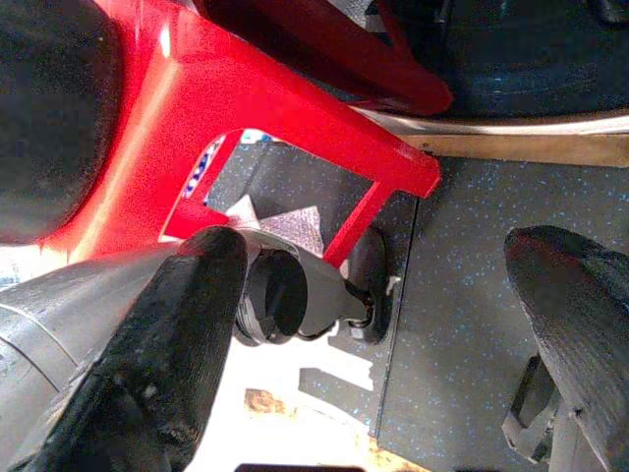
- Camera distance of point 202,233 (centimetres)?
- Point 202,233 sits 9.0cm from the camera.
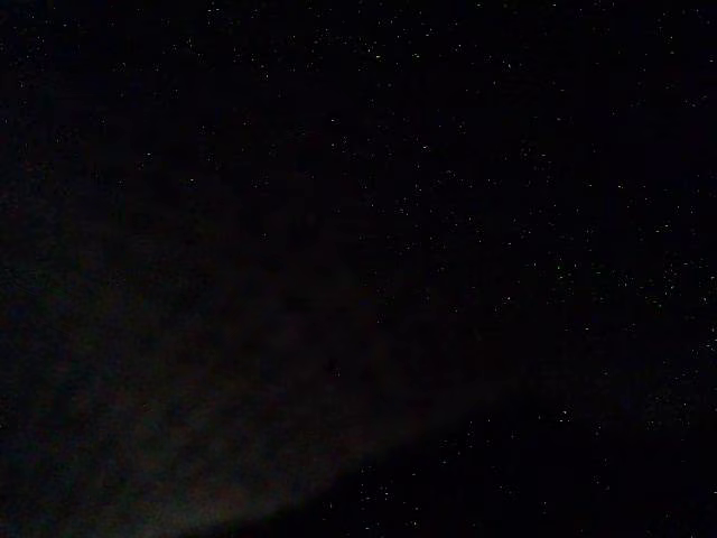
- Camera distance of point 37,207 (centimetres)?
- Point 37,207 sits 6.9cm from the camera.
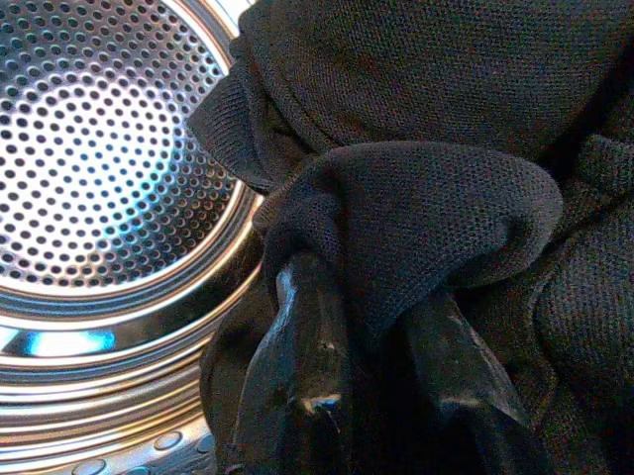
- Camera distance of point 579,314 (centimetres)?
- Point 579,314 sits 6.7cm from the camera.
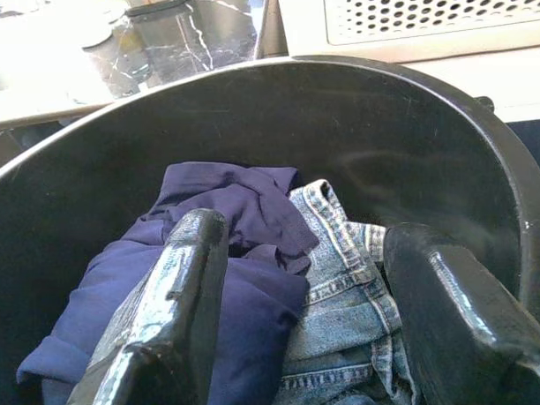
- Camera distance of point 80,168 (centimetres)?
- Point 80,168 sits 27.8cm from the camera.
